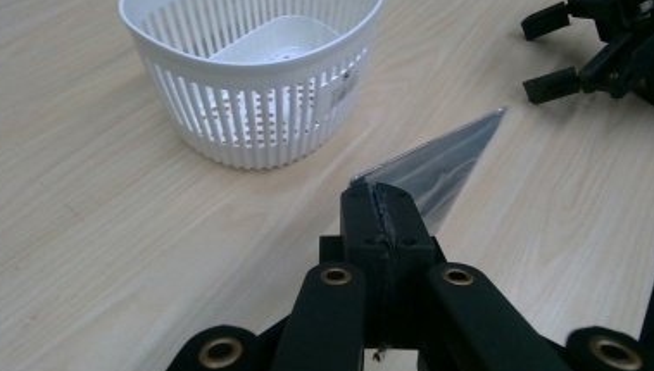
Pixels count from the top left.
**Question:** Depth reading at the tiny sticker at 345,83?
[1] 1132 millimeters [2] 236 millimeters [3] 2479 millimeters [4] 517 millimeters
**Answer:** [2]

**Question:** Give me the difference in range between the point at 561,225 and the slotted basket at 259,68, the first being farther.
[1] 158 millimeters [2] 83 millimeters [3] 43 millimeters
**Answer:** [2]

**Question:** Work out how far the point at 468,287 is from the camera's viewpoint.
[1] 68 millimeters [2] 40 millimeters
**Answer:** [1]

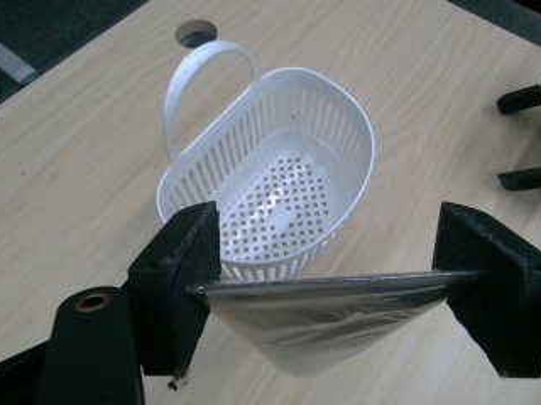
**Question:** Depth reading at the point at 499,132?
[1] 596 millimeters [2] 378 millimeters [3] 240 millimeters
**Answer:** [2]

**Question:** Work out how far the point at 78,22 is from the camera's viewpoint.
[1] 1350 millimeters [2] 2826 millimeters
**Answer:** [1]

